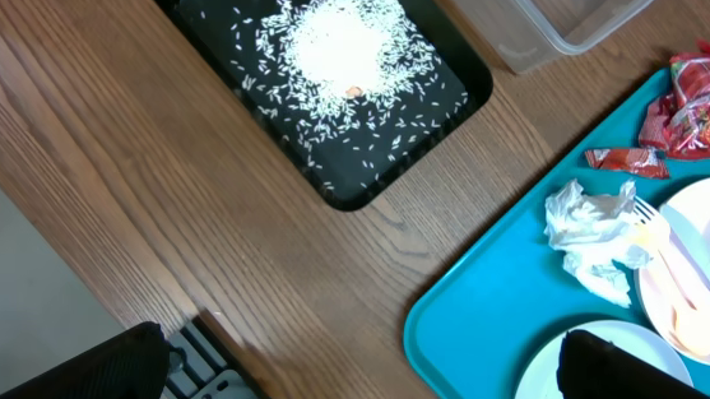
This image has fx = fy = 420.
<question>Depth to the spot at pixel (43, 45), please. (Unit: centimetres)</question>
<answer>roughly 38.1 cm</answer>
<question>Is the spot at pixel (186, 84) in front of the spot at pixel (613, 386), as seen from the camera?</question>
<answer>no</answer>
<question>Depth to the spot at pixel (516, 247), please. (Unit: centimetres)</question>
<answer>roughly 40.2 cm</answer>
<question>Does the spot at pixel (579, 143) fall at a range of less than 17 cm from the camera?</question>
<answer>no</answer>
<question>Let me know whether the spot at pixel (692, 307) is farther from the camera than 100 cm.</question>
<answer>no</answer>
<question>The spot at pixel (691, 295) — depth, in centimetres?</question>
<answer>roughly 39.8 cm</answer>
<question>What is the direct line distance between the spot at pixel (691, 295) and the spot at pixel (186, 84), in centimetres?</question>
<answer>roughly 52.9 cm</answer>
